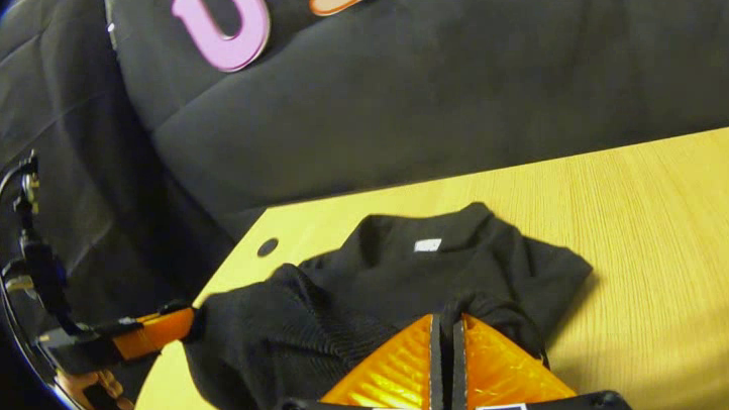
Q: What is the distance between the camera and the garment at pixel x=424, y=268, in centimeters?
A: 33 cm.
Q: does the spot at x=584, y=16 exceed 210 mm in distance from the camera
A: Yes.
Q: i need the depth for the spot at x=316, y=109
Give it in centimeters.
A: 56 cm.
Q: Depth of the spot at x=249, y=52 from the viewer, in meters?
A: 0.54 m.
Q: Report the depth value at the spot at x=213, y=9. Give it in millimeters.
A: 501 mm.
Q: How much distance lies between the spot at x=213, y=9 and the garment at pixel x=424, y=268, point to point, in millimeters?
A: 651 mm.
